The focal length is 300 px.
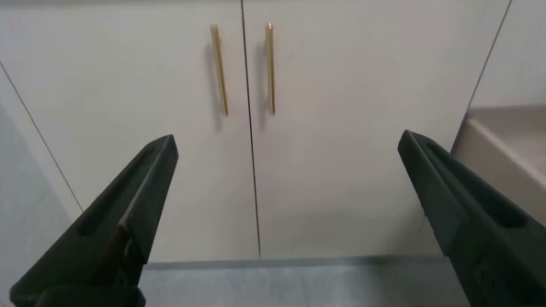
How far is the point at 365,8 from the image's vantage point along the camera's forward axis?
0.451m

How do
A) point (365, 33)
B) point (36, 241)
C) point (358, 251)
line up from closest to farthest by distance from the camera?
point (365, 33) < point (36, 241) < point (358, 251)

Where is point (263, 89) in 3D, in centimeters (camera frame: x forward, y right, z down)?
(52.4, -1.7, -11.1)

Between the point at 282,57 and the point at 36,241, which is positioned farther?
the point at 36,241

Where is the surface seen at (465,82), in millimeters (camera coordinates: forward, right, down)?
(529, 340, -126)

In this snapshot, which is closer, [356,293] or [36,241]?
[36,241]

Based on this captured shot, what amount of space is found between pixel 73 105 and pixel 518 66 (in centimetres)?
78.6

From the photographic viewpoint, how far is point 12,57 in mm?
477

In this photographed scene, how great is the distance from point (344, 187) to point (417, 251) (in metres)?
0.338

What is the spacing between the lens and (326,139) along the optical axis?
58.9 cm

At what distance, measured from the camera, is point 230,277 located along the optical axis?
873 millimetres

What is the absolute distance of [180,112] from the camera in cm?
54.3

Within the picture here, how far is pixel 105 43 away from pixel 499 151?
679 millimetres

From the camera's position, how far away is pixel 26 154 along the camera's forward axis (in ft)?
1.871

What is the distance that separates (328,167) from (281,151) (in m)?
0.109

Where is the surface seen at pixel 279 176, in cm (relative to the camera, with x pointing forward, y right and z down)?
(64.2, 1.5, 5.0)

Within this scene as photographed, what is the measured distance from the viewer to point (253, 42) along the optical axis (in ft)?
1.558

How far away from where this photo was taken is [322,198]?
0.685 metres

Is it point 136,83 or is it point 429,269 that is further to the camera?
point 429,269

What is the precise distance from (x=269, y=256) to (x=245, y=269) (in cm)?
12.6

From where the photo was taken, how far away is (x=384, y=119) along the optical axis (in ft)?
1.864

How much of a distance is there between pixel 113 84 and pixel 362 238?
66.4cm

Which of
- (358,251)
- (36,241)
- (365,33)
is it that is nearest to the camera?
(365,33)
